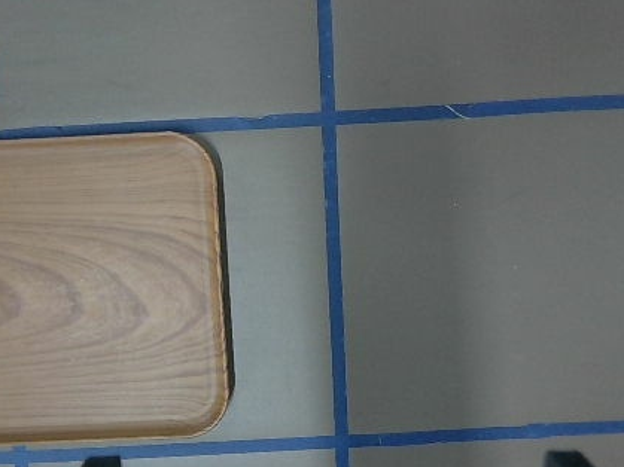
[request] Is the spot at pixel (x=310, y=258) nearer than 0.2 m to the camera or not? True or false?
[reply] False.
[request] From where this photo was taken, how far away is the spot at pixel (x=312, y=174) (meters)?
[reply] 0.499 m.
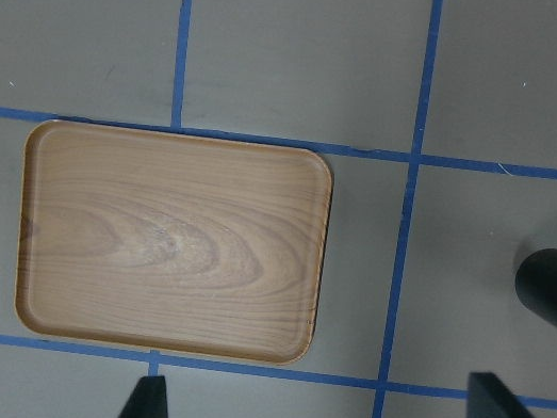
[request] Is the spot at pixel (x=361, y=402) nearer than 0.7 m to the camera or not? True or false?
[reply] True.
[request] From where this photo was taken, how far away is the spot at pixel (x=240, y=213) (meters)?
[reply] 0.509 m.
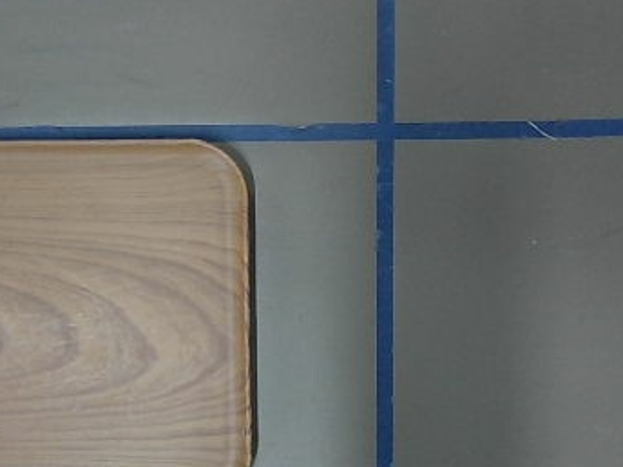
[request] Is the spot at pixel (x=69, y=388) nearer than 0.21 m to the camera or not? True or false?
[reply] False.
[request] From where this photo was taken, how far away is the spot at pixel (x=33, y=444) (meters)?
[reply] 0.510 m.
